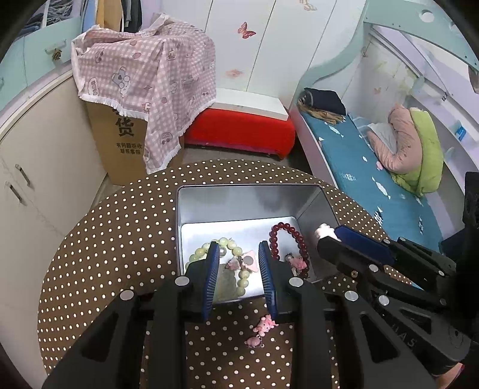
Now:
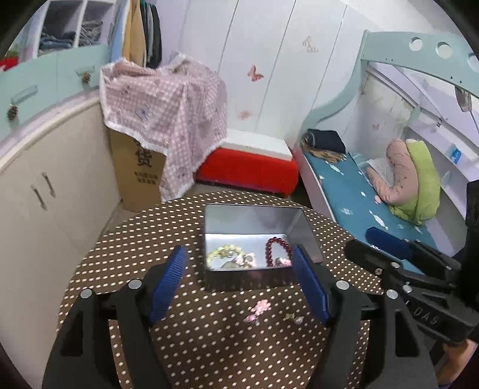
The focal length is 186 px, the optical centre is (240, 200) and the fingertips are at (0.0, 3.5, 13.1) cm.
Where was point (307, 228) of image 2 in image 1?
[327, 210]
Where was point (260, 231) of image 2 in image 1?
[260, 215]
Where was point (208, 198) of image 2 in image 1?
[191, 171]
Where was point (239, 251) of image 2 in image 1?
[233, 248]
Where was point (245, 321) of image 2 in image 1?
[247, 344]
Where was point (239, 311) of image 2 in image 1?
[237, 332]
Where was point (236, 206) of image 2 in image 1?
[222, 187]
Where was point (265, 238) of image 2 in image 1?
[267, 224]
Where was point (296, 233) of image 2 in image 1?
[310, 216]
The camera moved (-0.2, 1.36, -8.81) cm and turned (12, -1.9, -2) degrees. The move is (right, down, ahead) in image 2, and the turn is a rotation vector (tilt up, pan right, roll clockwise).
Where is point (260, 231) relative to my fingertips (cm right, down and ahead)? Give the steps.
Match in image 1: (260, 215)
Lens distortion: small
With the camera's turn undone = (260, 215) rotated by (-12, 1.9, 2) degrees = (266, 256)
Disparity in y = 256 − 231 = 25 px
Pixels from centre = 256 − 200 = 56 px
Depth = (focal length × move down − pixels from centre × move ahead) / disparity = (186 × 1.36 − 56 × (-8.81)) / 25 = (252.96 − (-493.36)) / 25 = 746.32 / 25 = 29.9 cm
Right of the camera = (x − centre x) × depth / focal length = (260 − 240) × 29.9 / 186 = 3.2 cm
Down from the camera = (y − centre y) × depth / focal length = (231 − 200) × 29.9 / 186 = 5.0 cm
Offset = (right, down, depth) − fingertips = (3.2, 5.0, 29.9) − (0.0, 3.5, 13.1) = (3.2, 1.5, 16.8) cm
Would closing now pinch that exact spot? no
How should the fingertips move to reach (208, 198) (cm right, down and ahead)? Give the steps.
Match in image 1: (191, 171)
Lens distortion: too large to triangulate
Depth ≈ 34.3 cm
Right of the camera = (x − centre x) × depth / focal length = (208 − 240) × 34.3 / 186 = -5.9 cm
Down from the camera = (y − centre y) × depth / focal length = (198 − 200) × 34.3 / 186 = -0.4 cm
Offset = (right, down, depth) − fingertips = (-5.9, -0.4, 34.3) − (0.0, 3.5, 13.1) = (-5.9, -3.9, 21.2) cm
Would closing now pinch that exact spot? no
